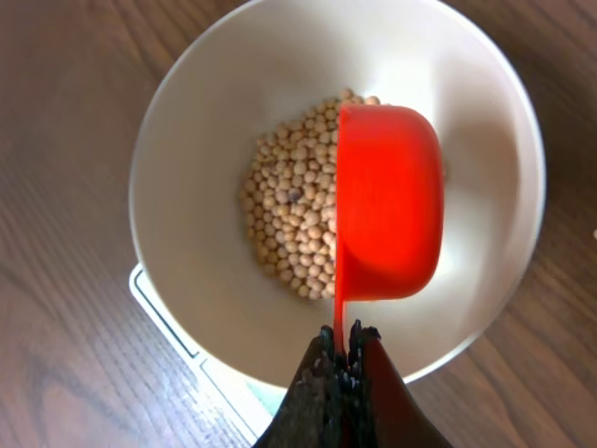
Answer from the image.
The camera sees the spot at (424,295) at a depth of 7.5 in.
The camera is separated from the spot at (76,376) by 12.0 in.
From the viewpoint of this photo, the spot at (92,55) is 13.0 in away.
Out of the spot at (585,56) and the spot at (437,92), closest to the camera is the spot at (437,92).
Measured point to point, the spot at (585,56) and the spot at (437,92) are 4.7 in apart.
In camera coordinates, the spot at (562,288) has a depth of 8.5 in.
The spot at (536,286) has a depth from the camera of 8.7 in.
